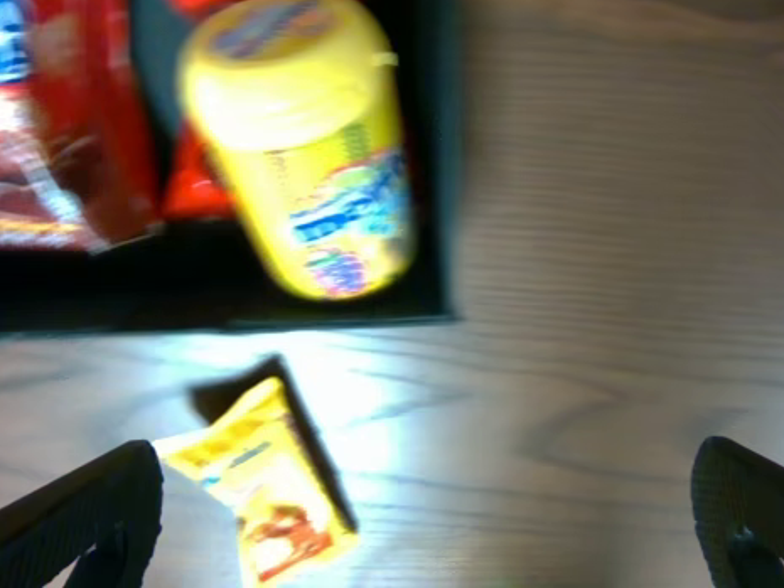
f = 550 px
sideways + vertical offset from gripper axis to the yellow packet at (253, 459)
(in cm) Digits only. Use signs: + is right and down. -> [-8.3, 12.0]
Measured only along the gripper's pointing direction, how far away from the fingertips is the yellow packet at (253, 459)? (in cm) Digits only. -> 13.6
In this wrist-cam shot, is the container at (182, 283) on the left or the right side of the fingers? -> left
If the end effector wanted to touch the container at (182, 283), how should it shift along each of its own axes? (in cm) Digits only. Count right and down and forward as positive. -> [-10.3, 2.8, 14.2]
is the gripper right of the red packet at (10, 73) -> yes
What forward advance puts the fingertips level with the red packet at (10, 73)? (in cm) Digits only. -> 12.2
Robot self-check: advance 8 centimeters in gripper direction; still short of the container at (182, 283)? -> yes
